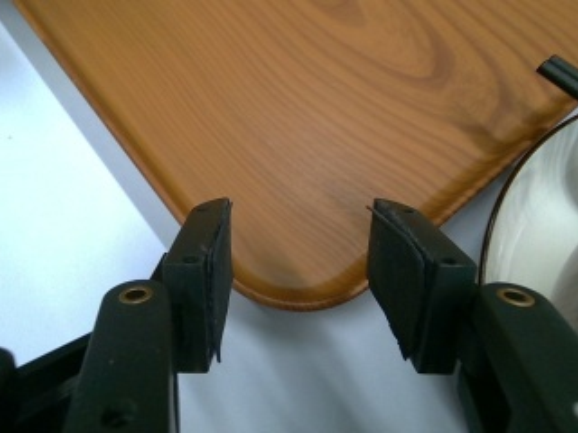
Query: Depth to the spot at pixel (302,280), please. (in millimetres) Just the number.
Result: 134
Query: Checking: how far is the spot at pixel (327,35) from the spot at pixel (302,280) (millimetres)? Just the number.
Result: 111
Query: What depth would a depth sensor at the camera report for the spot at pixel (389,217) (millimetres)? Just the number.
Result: 93
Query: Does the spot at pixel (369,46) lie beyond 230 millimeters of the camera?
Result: no
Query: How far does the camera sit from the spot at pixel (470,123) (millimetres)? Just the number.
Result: 164
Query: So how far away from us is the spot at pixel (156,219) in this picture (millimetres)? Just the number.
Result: 139
